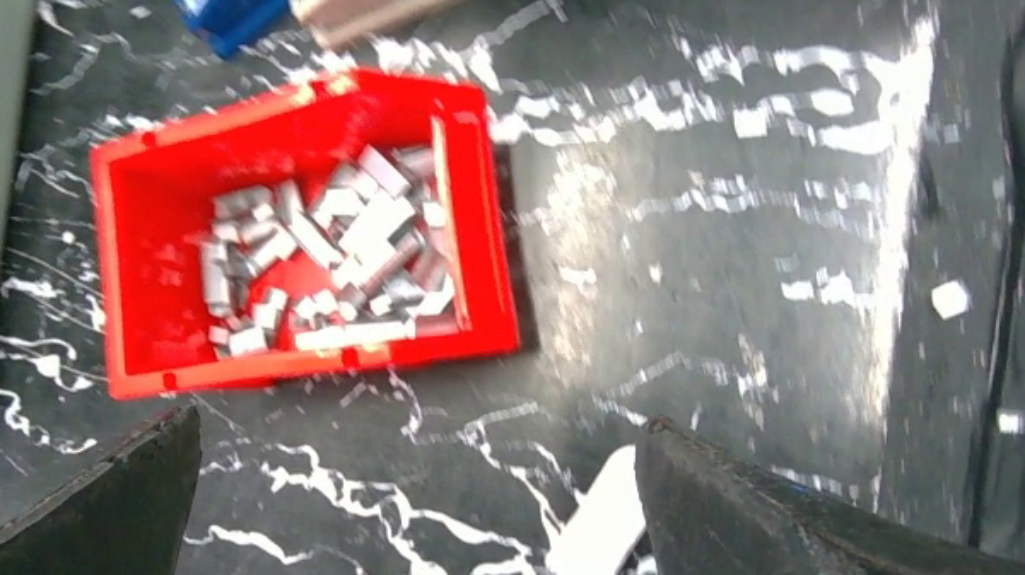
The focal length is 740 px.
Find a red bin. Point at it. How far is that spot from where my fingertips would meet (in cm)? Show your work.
Where the fingertips would meet: at (413, 427), depth ~ 14.9 cm
Red bin: at (281, 137), depth ~ 33.8 cm
Ahead = object depth - fingertip depth = 33.8 - 14.9 = 18.9 cm
Right of the fingertips ~ -6.4 cm
Down from the fingertips ~ -11.0 cm
Distance = sqrt(ahead**2 + right**2 + down**2) = sqrt(18.9**2 + (-6.4)**2 + (-11.0)**2) = 22.8 cm
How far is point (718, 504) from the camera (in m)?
0.107
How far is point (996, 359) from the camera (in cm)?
28.7
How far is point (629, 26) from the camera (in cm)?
33.9
